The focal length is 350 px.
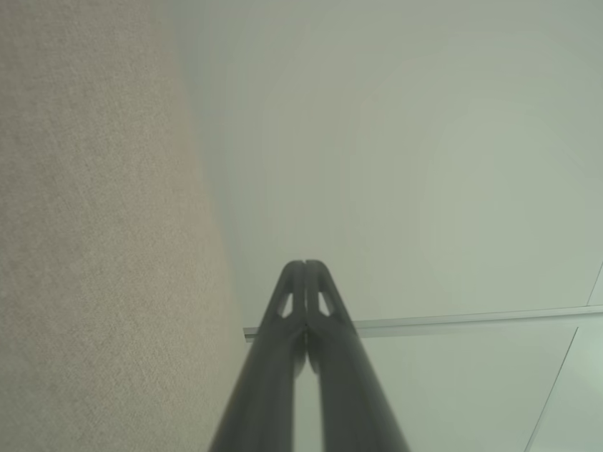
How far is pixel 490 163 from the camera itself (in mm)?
760

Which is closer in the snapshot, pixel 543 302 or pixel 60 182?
pixel 60 182

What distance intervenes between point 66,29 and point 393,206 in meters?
0.706

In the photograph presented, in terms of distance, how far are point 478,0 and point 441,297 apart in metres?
0.671

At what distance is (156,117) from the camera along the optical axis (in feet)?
1.032

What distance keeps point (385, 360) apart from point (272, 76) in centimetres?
82.9

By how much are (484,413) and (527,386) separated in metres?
0.172

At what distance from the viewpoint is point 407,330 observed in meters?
0.974

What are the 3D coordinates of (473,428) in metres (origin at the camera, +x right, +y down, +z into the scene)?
(0.577, 0.677, 1.108)

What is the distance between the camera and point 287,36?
0.656 m

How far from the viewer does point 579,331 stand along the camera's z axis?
0.882 metres

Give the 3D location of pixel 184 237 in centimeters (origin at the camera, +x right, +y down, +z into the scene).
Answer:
(-11.3, 1.1, 34.5)

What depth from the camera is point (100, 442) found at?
0.199 meters

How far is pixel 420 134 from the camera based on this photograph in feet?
2.443

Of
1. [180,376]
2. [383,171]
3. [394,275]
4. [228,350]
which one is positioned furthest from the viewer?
[394,275]

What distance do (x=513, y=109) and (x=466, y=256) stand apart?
1.147 ft

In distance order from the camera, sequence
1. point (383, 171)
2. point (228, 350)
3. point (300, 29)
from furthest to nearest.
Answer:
point (383, 171) → point (300, 29) → point (228, 350)

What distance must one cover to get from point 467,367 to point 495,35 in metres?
0.892

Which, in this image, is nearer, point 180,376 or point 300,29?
point 180,376

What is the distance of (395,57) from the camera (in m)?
0.681

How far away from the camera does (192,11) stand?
65.9cm

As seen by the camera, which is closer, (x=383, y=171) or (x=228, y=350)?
(x=228, y=350)

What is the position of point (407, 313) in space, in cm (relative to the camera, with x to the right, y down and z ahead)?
(29.4, 24.3, 95.2)
